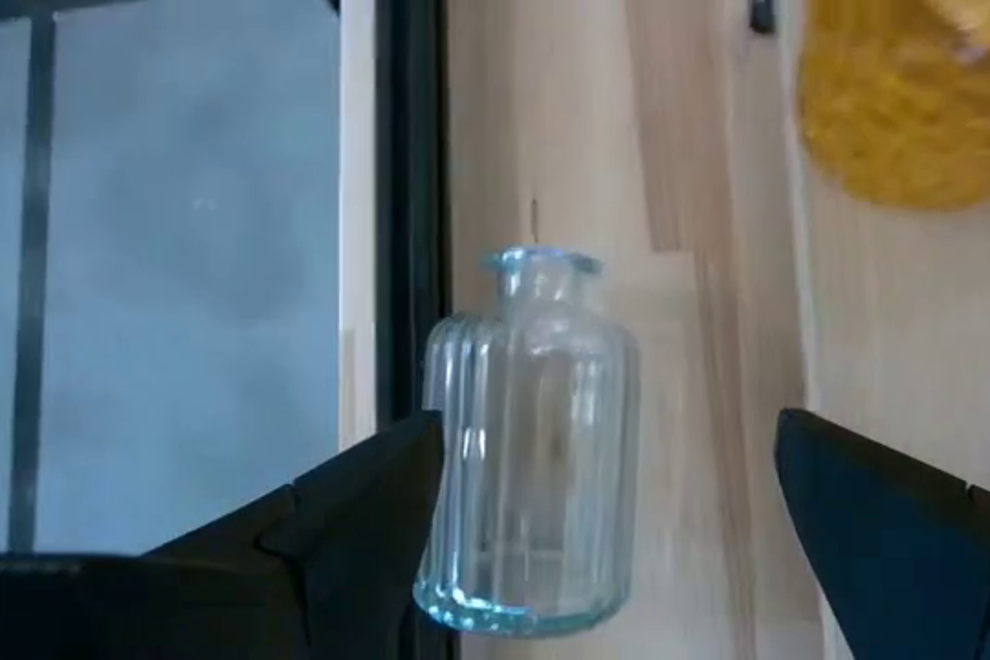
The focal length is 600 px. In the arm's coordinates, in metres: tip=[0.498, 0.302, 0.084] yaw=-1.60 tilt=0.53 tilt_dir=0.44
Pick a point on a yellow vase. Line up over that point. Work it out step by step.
Yellow vase: pixel (939, 120)
Where the gripper would land: (661, 424)
Gap right in the picture: about 0.058 m
Gap up in the picture: about 0.057 m
Picture right, in the arm's axes = (cos(yaw), sin(yaw)) = (cos(-1.60), sin(-1.60)) = (-0.029, -1.000)
Picture up, in the arm's axes = (-sin(yaw), cos(yaw)) = (1.000, -0.029)
Move = gap right * picture right + gap up * picture up = 0.058 * (-0.029, -1.000) + 0.057 * (1.000, -0.029) = (0.055, -0.060) m
Target = tip + move = (0.498, 0.302) + (0.055, -0.060) = (0.553, 0.242) m
Length of the move = sqrt(0.055^2 + (-0.060)^2) = 0.081 m
Lined up before the move (within 0.02 m)? 0.081 >= 0.02, so no
